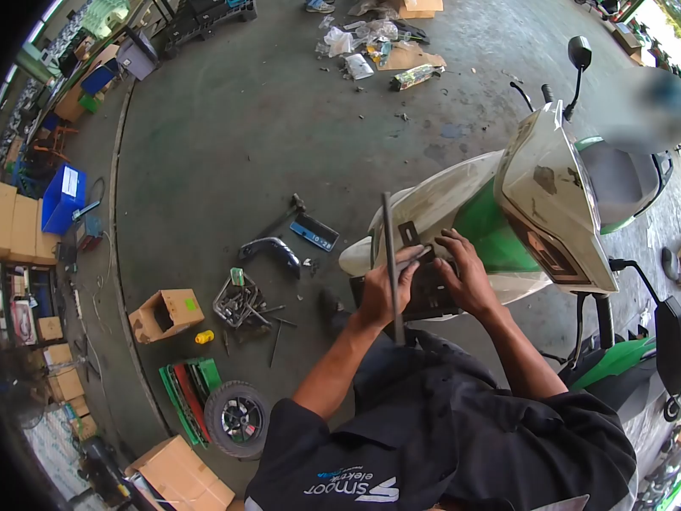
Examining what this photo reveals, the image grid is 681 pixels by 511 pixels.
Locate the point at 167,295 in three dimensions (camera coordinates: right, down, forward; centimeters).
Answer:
(-96.8, 22.0, 121.8)

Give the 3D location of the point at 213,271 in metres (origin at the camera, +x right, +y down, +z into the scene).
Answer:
(-0.782, 0.099, 1.476)

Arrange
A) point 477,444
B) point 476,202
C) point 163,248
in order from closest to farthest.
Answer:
1. point 477,444
2. point 476,202
3. point 163,248

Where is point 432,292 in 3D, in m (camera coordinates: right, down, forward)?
(0.218, 0.088, 0.595)

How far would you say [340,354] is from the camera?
1.342ft

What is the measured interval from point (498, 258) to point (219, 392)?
1346mm

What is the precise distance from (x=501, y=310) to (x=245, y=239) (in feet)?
4.591

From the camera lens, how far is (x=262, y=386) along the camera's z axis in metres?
1.423

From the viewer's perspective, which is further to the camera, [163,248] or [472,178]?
[163,248]

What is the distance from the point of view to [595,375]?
0.694 meters

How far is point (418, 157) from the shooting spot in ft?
4.709

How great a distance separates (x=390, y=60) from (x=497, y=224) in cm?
172.5

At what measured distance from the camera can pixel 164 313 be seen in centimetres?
122.1

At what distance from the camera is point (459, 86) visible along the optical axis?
1464 mm

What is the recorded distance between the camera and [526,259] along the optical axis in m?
0.481

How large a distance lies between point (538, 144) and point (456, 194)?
9.26 inches

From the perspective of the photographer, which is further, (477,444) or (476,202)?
(476,202)

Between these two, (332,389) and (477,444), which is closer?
(477,444)

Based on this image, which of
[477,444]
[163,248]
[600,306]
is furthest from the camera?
[163,248]

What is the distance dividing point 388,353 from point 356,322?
27.9 centimetres

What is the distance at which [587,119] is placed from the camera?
1.447 meters

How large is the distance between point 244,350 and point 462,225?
4.525ft

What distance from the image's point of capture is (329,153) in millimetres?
1449
